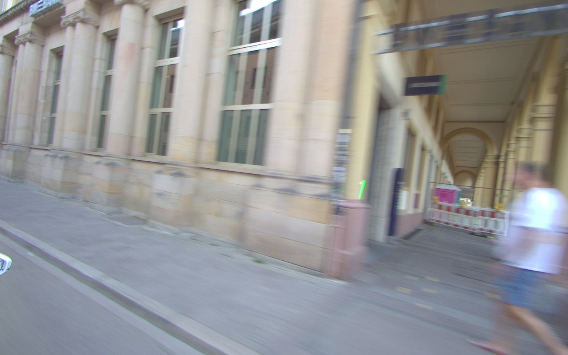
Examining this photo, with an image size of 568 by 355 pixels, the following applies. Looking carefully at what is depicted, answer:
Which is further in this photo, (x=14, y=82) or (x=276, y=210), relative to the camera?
(x=14, y=82)

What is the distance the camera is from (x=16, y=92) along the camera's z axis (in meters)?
12.2

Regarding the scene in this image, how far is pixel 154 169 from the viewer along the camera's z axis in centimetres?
762

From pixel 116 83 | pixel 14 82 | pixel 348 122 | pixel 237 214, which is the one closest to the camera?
pixel 348 122

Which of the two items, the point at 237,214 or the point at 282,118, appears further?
the point at 237,214

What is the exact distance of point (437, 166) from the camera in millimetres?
19076

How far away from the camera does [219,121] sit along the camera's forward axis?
6810mm

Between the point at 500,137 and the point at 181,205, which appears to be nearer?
the point at 181,205

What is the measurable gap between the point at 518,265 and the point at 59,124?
1250 centimetres

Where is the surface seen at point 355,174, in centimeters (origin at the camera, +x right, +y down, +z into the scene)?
(111, -16, 459)

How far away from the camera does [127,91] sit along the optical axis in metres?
8.07

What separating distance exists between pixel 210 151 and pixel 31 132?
34.4 ft

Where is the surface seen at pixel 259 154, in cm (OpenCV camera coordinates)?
(-194, -225, 2179)

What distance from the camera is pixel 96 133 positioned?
9811 millimetres

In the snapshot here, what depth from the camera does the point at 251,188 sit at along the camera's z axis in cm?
587

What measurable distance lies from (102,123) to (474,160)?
3878cm

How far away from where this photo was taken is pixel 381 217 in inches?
298

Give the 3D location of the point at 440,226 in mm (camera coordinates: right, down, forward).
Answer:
(7617, 1928, 14330)

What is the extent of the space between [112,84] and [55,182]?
3.61 meters

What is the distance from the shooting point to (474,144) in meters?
26.4

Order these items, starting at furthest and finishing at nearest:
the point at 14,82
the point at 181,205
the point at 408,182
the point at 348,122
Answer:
the point at 14,82, the point at 408,182, the point at 181,205, the point at 348,122

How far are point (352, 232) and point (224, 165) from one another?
3481 mm

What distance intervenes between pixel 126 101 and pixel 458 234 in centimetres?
1286
